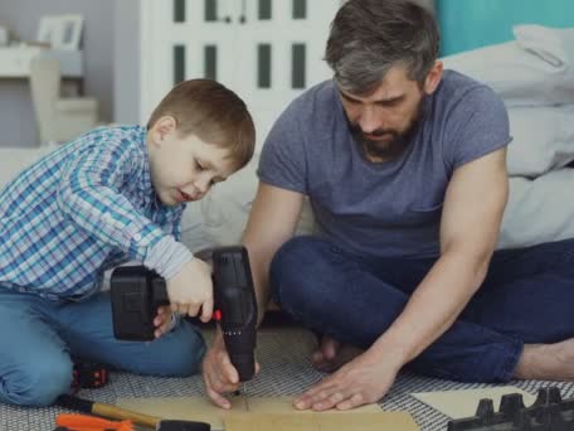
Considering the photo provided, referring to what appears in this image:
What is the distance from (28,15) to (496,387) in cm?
599

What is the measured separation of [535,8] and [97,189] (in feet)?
7.95

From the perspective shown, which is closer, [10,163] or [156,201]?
[156,201]

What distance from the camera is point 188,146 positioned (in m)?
1.42

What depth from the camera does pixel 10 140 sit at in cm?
704

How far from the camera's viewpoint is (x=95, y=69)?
6782 mm

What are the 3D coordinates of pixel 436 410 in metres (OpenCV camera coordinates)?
(0.23, 0.30, 1.45)

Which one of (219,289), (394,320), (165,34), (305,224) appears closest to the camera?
(219,289)

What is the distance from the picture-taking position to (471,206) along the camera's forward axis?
1464 mm

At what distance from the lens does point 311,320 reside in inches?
62.4

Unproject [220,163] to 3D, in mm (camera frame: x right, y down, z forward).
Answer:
(-100, -79, 1402)

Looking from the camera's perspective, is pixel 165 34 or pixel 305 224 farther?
pixel 165 34

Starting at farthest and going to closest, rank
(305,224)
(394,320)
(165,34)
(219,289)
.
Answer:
1. (165,34)
2. (305,224)
3. (394,320)
4. (219,289)

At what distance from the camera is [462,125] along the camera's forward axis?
4.96ft

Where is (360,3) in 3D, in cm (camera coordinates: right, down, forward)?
(11, -33, 144)

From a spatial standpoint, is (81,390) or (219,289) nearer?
(219,289)

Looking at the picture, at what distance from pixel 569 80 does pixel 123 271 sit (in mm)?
1267

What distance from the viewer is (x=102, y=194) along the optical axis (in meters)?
1.31

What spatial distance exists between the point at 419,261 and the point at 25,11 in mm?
5832

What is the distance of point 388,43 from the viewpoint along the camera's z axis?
4.58 ft

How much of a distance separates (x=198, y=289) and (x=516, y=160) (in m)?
1.06

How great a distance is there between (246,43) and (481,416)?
4297mm

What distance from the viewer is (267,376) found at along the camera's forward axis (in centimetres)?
167
